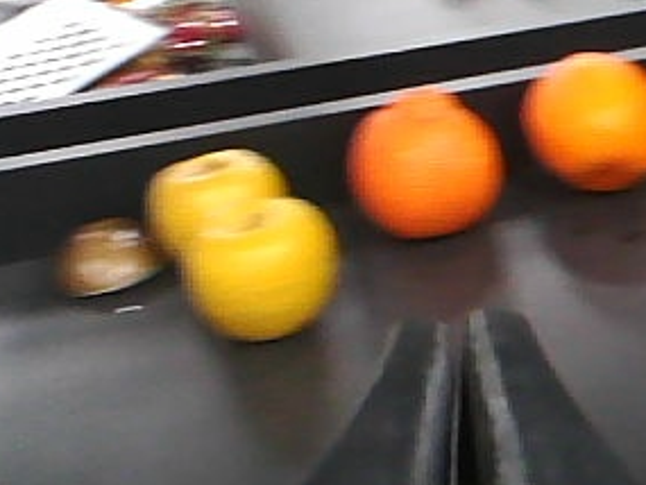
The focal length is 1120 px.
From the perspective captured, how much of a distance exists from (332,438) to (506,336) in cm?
50.0

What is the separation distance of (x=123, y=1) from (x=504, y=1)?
0.444 m

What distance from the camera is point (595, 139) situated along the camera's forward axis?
75.3 cm

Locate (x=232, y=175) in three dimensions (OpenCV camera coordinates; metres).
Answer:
(-0.060, -0.044, 0.755)

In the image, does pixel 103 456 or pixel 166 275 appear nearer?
pixel 103 456

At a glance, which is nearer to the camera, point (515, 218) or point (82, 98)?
point (515, 218)

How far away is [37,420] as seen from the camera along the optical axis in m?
0.665

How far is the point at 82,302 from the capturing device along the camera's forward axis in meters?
0.773

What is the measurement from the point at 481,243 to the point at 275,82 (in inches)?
9.74

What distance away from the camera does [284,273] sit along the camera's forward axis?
0.667m

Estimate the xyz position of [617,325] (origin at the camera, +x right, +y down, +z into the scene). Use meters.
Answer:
(0.172, 0.050, 0.656)

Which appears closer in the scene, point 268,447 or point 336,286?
point 268,447

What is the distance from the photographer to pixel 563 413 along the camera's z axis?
94 millimetres

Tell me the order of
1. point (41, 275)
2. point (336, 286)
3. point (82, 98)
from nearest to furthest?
point (336, 286), point (41, 275), point (82, 98)

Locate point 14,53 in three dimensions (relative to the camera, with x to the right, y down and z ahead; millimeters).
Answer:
(-310, -192, 1166)

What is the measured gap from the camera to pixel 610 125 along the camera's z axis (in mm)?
749

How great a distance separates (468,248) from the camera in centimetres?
76.5

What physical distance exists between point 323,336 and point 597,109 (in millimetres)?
244

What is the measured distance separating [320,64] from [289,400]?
357mm

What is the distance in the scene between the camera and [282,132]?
2.680 ft

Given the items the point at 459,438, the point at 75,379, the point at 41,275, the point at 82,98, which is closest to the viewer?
the point at 459,438

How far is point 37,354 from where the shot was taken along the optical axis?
725mm

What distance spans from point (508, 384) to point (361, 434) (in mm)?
14
